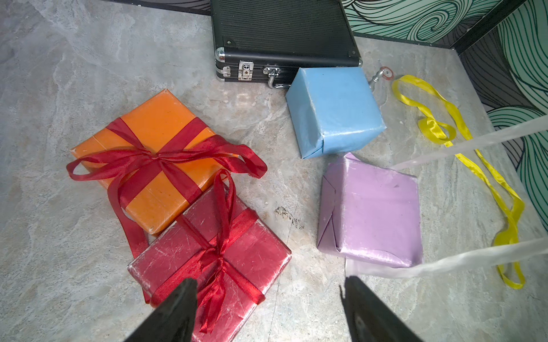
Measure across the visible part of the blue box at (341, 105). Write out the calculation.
Real size ≈ 15.0 cm
Opposite edges: (291, 118), (374, 97)
Apparent size = √((374 - 291)² + (118 - 97)²) = 86 px
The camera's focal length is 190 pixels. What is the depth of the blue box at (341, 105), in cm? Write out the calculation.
Depth = focal length × real size / apparent size = 190 × 15.0 / 86 = 33.1 cm
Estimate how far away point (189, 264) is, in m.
0.210
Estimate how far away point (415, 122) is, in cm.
46.8
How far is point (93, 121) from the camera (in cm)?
31.0
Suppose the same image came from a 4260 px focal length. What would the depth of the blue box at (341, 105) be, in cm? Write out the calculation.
Depth = focal length × real size / apparent size = 4260 × 15.0 / 86 = 743.0 cm
